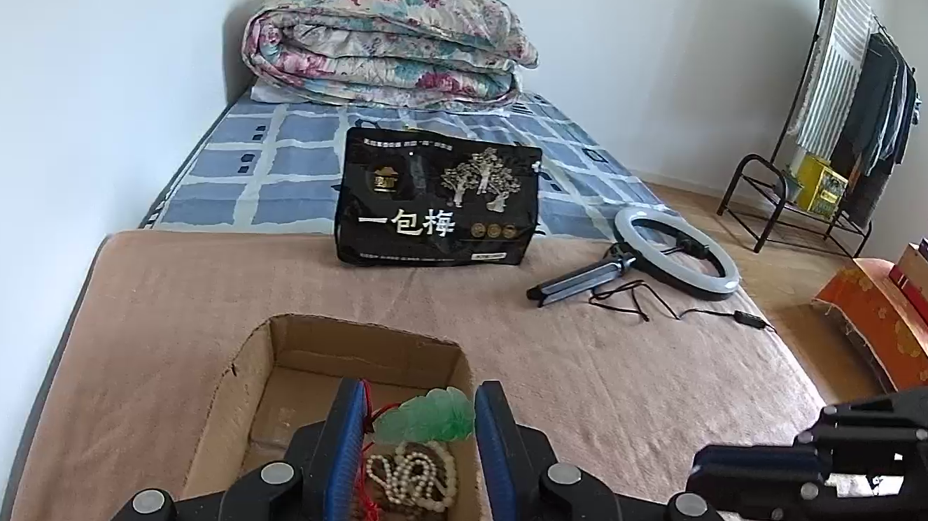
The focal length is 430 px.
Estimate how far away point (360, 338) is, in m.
0.345
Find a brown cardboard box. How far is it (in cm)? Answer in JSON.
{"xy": [280, 382], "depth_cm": 34.8}
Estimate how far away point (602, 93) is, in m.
1.556
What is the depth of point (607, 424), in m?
0.368
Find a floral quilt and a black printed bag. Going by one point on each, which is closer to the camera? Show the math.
Floral quilt: pixel (323, 41), depth: about 88.8 cm
Black printed bag: pixel (424, 199), depth: about 47.5 cm
Comparison: 47.5 < 88.8
Answer: black printed bag
